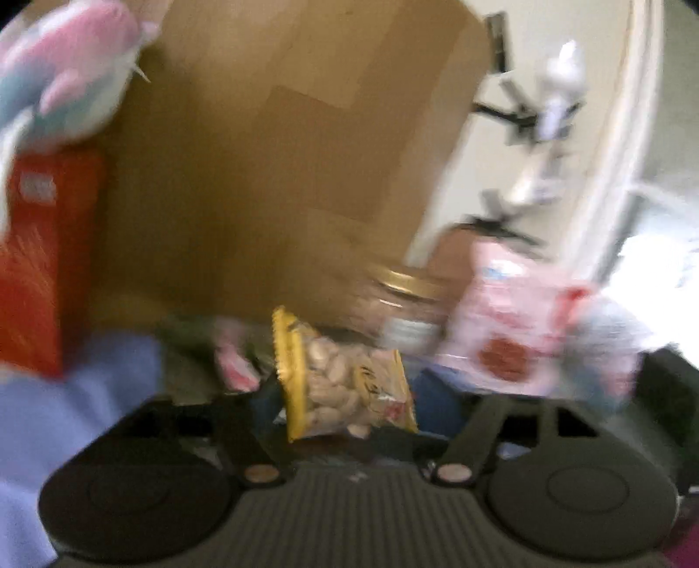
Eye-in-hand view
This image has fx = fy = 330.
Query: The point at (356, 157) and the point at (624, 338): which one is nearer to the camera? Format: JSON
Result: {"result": "point at (356, 157)"}
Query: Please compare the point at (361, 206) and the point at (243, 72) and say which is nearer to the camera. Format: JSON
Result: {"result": "point at (243, 72)"}
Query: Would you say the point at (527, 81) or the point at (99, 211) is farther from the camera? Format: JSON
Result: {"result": "point at (527, 81)"}
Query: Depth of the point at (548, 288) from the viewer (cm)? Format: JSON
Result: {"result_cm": 44.9}
